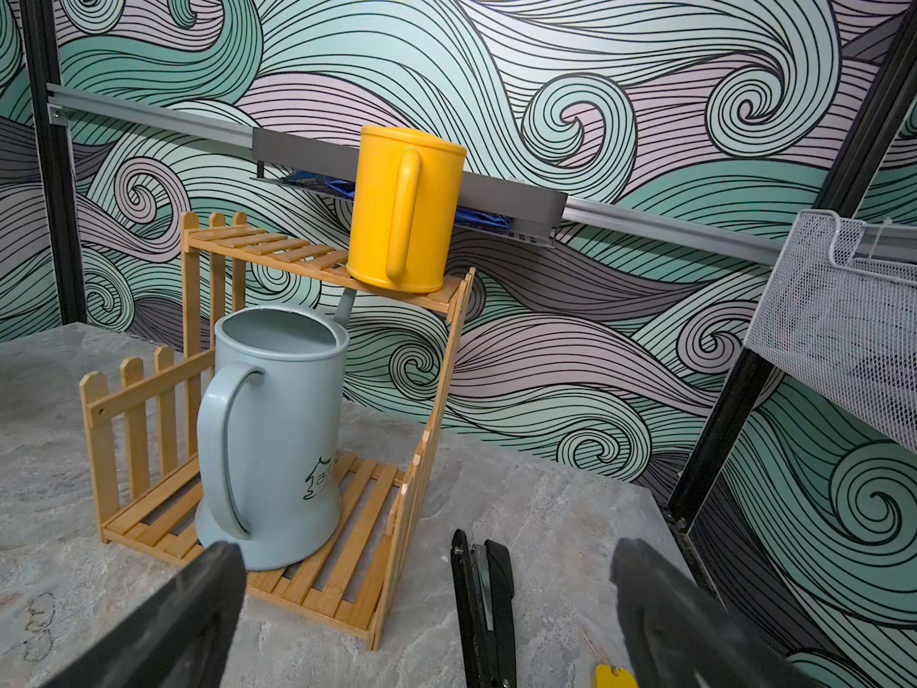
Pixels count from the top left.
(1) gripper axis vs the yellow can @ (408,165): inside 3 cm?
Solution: No.
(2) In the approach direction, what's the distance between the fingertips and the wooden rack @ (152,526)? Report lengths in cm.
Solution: 20.1 cm.
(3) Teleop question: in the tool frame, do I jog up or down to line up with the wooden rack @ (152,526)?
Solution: Down.
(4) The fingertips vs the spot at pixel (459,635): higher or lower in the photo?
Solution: Higher.
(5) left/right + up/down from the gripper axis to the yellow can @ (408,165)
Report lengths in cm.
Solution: Left 1.2 cm / up 6.7 cm.
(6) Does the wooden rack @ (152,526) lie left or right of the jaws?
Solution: Left.
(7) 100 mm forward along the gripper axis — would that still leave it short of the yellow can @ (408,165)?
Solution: Yes.
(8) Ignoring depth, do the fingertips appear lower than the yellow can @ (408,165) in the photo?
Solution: Yes.
